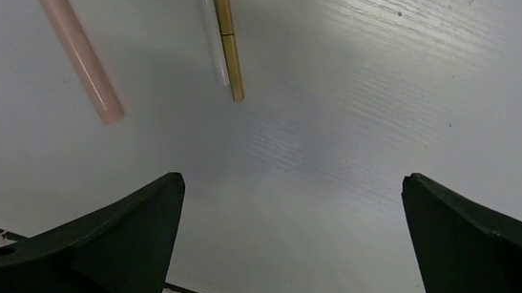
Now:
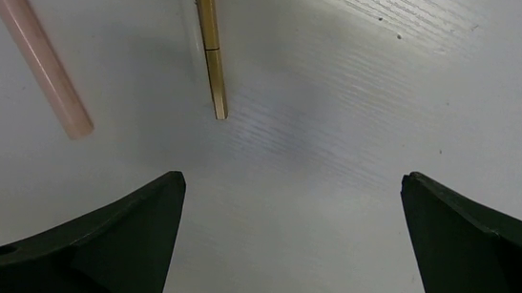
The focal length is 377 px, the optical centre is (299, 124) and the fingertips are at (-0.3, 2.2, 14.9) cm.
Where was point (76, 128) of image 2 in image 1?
[109, 114]
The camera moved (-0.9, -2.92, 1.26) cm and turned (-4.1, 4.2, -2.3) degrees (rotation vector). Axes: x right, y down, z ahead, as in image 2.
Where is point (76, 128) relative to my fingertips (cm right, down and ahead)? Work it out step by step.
Match in image 1: (109, 114)
Lens distortion: small
Corrected for the turn = (109, 114) rotated by (4.1, -4.2, 2.3) degrees = (73, 77)
Disparity in y = 77 - 128 = -51 px
Pixels from centre = 77 - 124 = -47 px
Depth = (focal length × move down - pixels from centre × move ahead) / disparity = (377 × (-2.92) - (-47) × 1.26) / (-51) = (-1100.84 - (-59.22)) / (-51) = -1041.62 / (-51) = 20.4 cm
Right of the camera = (x - centre x) × depth / focal length = (76 - 299) × 20.4 / 377 = -12.1 cm
Down from the camera = (y - centre y) × depth / focal length = (128 - 124) × 20.4 / 377 = 0.2 cm
Offset = (right, down, depth) - fingertips = (-12.1, 0.2, 20.4) - (-0.3, 2.2, 14.9) = (-11.8, -2.0, 5.5) cm
Would the fingertips close on that exact spot? no
